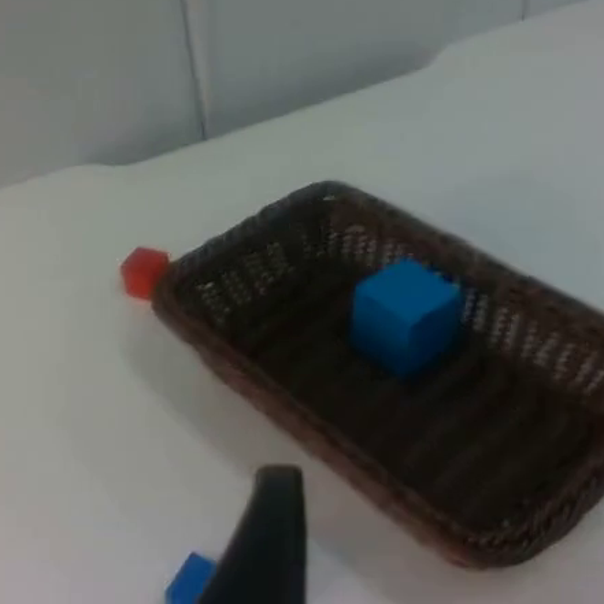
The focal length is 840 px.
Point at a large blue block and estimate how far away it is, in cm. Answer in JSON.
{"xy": [407, 318], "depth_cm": 51.9}
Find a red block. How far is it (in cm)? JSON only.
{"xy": [143, 271], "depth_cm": 62.8}
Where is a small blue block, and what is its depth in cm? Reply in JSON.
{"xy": [191, 582], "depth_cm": 44.2}
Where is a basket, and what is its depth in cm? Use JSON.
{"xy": [423, 386], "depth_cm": 54.9}
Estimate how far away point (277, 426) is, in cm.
54.4
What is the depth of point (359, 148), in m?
0.782
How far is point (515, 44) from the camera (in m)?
0.914
